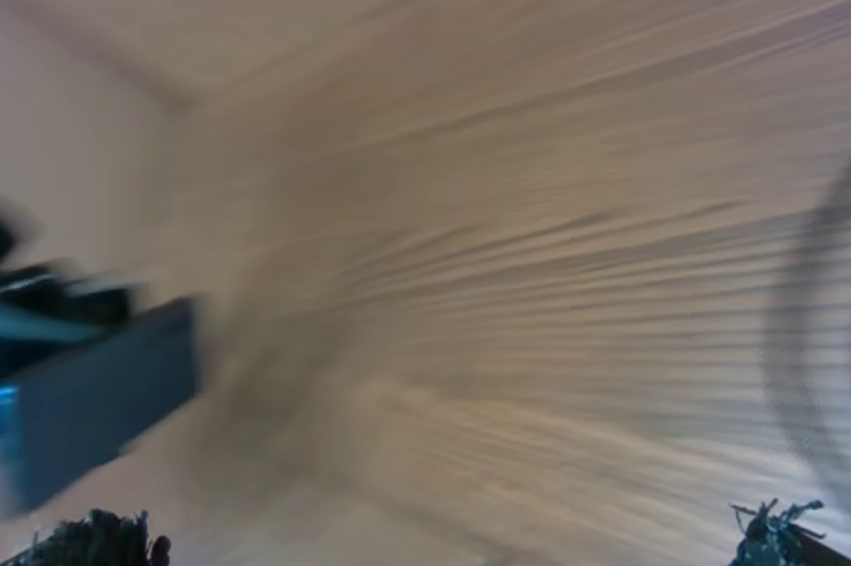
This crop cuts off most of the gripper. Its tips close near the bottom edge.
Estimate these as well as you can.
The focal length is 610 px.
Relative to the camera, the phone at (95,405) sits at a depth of 33.7 cm.
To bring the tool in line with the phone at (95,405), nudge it left.
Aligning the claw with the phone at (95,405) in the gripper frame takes 19.5 cm to the left and 11.1 cm down.
